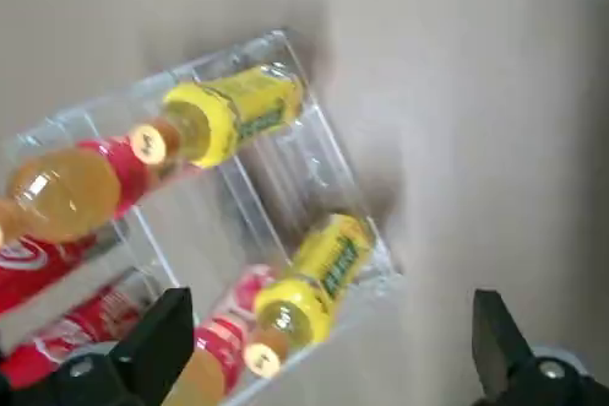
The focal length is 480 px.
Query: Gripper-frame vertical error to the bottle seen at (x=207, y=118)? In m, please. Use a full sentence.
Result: The TCP, moving up or down in the end effector's frame to center on the bottle seen at (x=207, y=118), needs to go 0.043 m up.
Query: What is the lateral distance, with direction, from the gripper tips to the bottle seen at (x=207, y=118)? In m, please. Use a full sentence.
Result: I need to move sideways to line up with the bottle seen at (x=207, y=118), and the move is 0.114 m left.
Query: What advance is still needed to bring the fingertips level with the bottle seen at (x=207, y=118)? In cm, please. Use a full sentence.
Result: The along-axis distance from the fingertips to the bottle seen at (x=207, y=118) works out to 21.5 cm.
